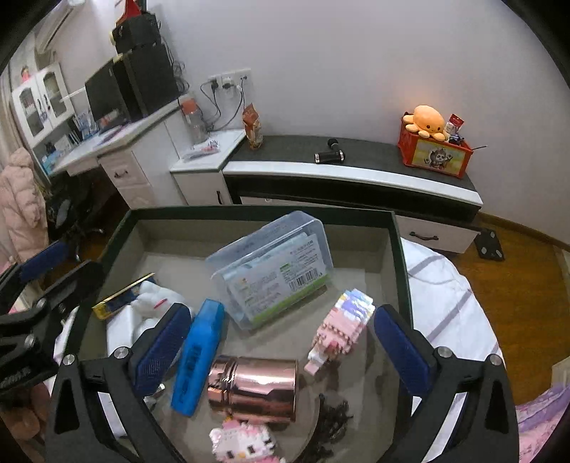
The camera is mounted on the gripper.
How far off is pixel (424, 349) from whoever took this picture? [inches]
2.5
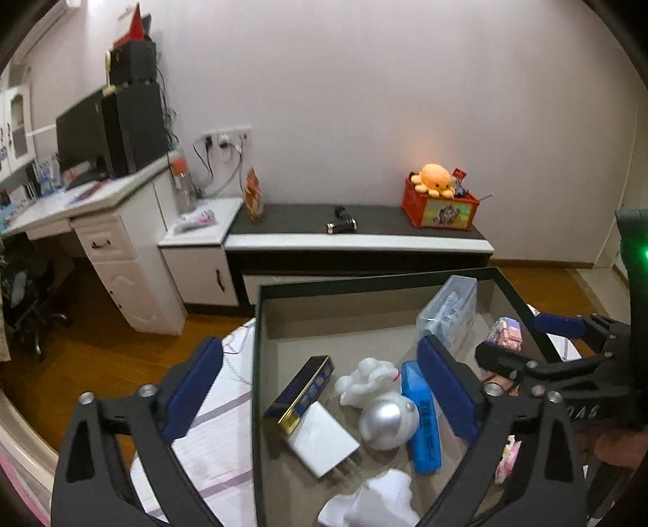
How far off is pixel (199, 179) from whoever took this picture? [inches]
42.5
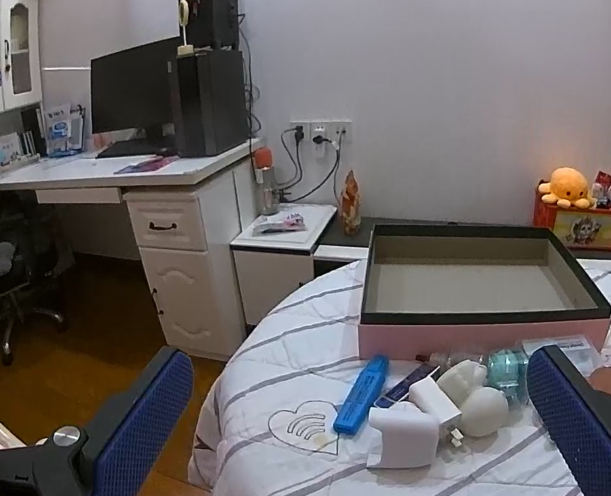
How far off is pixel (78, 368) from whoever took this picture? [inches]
56.6
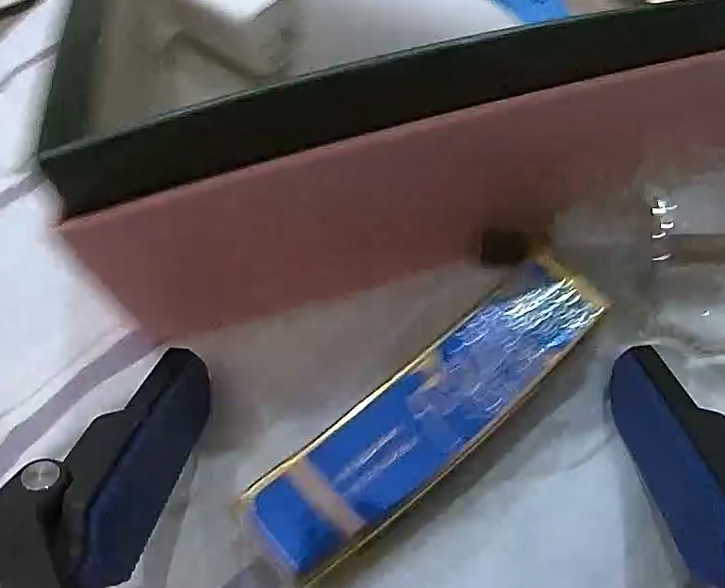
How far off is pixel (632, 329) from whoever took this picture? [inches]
4.6
